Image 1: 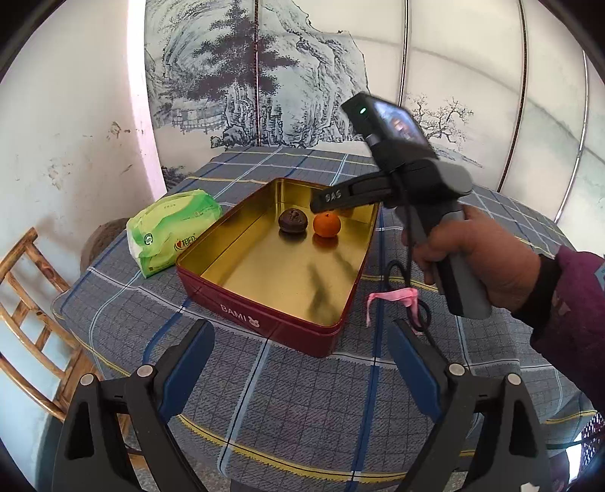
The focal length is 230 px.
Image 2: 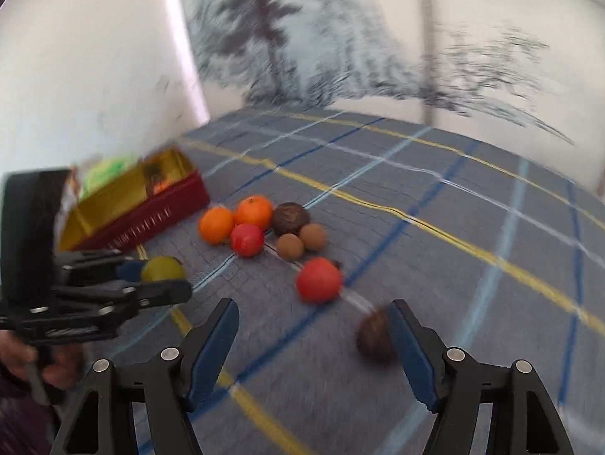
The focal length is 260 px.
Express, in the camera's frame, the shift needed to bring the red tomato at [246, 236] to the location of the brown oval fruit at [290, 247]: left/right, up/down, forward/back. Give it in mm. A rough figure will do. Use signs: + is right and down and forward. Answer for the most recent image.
40, 10, -6
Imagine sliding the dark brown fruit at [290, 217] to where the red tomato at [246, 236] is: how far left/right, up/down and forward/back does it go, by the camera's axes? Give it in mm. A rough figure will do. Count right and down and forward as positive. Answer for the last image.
-38, 18, -16
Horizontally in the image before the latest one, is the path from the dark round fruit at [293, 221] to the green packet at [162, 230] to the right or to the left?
left
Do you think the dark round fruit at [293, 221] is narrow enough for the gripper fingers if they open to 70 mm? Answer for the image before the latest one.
Yes.
